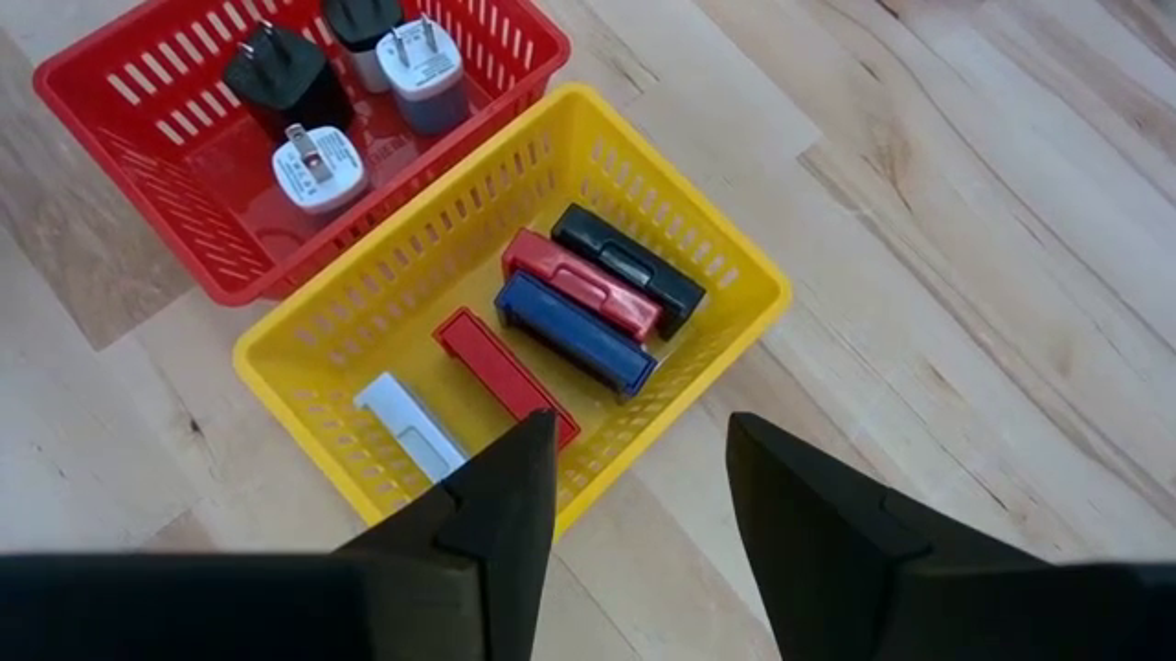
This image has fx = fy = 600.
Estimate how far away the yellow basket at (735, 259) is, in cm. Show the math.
True size: about 11.3 cm
Opposite edges: (392, 217), (635, 459)
Size in pixels = sqrt((635 - 392)^2 + (459 - 217)^2) = 343 px
Depth = focal length * true size / size in pixels = 600 * 11.3 / 343 = 19.8 cm
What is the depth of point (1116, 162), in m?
0.30
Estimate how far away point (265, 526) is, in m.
0.23
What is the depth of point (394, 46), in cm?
23.8
